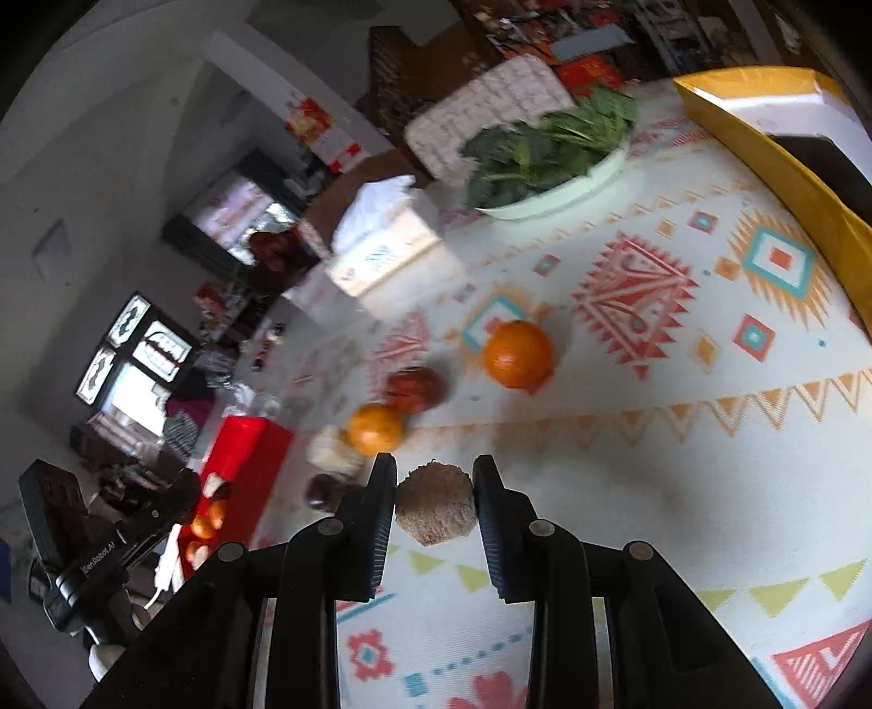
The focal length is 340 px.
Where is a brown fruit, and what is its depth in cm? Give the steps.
Location: (413, 390)
Endpoints: (386, 400), (442, 380)
Apparent size = sqrt((442 - 386)^2 + (400 - 380)^2) = 59 px
Physical size: about 3.5 cm
Depth = focal length * physical size / apparent size = 340 * 3.5 / 59 = 20.2 cm
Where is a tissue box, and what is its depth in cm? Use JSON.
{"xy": [380, 254], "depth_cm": 36.5}
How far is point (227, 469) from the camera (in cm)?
42.7
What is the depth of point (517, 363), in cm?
14.7
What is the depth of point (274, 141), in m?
4.95
